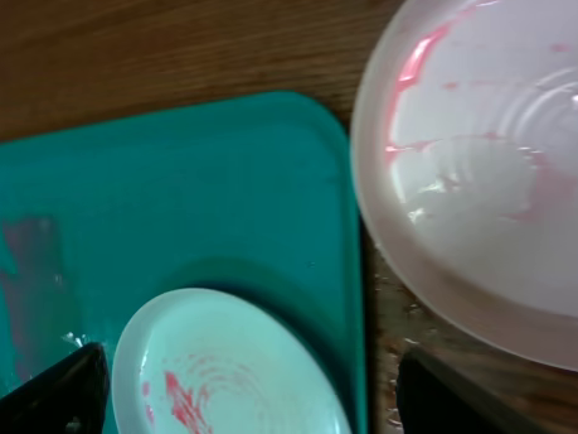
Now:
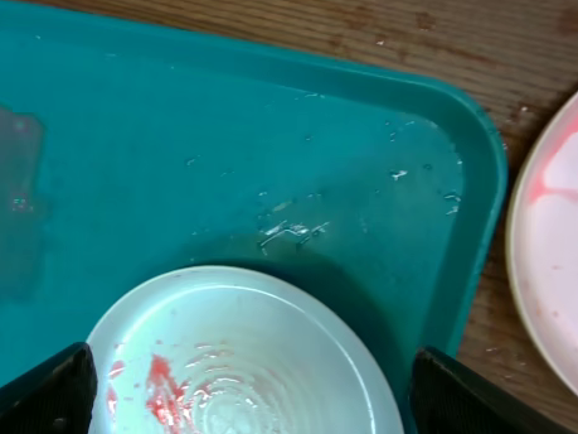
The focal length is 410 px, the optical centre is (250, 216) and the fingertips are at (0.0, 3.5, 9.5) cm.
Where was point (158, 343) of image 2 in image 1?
[164, 362]
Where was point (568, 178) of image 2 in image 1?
[412, 133]
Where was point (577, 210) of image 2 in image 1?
[428, 157]
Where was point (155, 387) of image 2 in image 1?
[173, 397]
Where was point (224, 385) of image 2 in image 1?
[216, 385]
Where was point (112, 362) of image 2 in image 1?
[141, 384]
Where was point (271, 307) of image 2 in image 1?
[226, 315]
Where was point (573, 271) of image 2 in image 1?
[445, 214]
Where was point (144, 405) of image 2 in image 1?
[170, 413]
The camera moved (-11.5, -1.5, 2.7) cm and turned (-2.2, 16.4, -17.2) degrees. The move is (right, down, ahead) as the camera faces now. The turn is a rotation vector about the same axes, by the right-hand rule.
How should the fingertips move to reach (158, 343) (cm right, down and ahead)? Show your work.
Same point in image 1: (164, 362)
Lens distortion: small
Without the rotation = (164, 362) rotated by (2.2, -16.4, 17.2) degrees = (-10, 308)
Parallax in x = -10 - 158 = -168 px
Pixels from centre = -10 - 250 = -260 px
Depth = (focal length * move right - pixels from centre * move ahead) / parallax = (410 * (-11.5) - (-260) * 2.7) / (-168) = (-4715 - (-702)) / (-168) = -4013 / (-168) = 23.9 cm
Right of the camera = (x - centre x) * depth / focal length = (158 - 250) * 23.9 / 410 = -5.4 cm
Down from the camera = (y - centre y) * depth / focal length = (343 - 216) * 23.9 / 410 = 7.4 cm
Offset = (right, down, depth) - fingertips = (-5.4, 7.4, 23.9) - (0.0, 3.5, 9.5) = (-5.4, 3.9, 14.4) cm
Between the fingers? no
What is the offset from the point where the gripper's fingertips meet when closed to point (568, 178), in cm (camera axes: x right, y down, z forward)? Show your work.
Same point in image 1: (412, 133)
Lens distortion: small
Without the rotation = (412, 133) rotated by (2.2, -16.4, 17.2) degrees = (307, 155)
Parallax in x = 307 - 568 = -261 px
Pixels from centre = 307 - 250 = 57 px
Depth = (focal length * move right - pixels from centre * move ahead) / parallax = (410 * (-11.5) - 57 * 2.7) / (-261) = (-4715 - 153.9) / (-261) = -4868.9 / (-261) = 18.7 cm
Right of the camera ≈ 14.7 cm
Down from the camera ≈ -1.8 cm
Offset = (right, down, depth) - fingertips = (14.7, -1.8, 18.7) - (0.0, 3.5, 9.5) = (14.7, -5.3, 9.2) cm
Between the fingers? no
